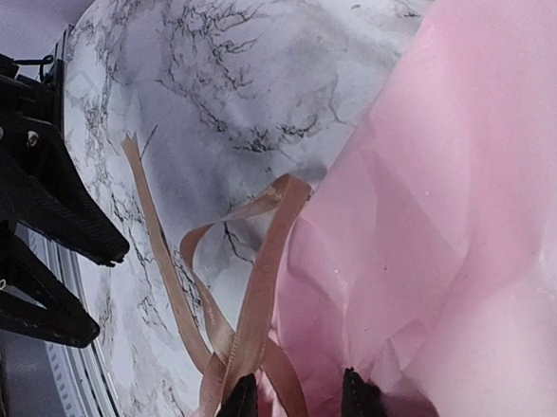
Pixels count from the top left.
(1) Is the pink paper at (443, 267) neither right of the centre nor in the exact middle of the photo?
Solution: No.
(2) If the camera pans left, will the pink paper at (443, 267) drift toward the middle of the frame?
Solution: No.
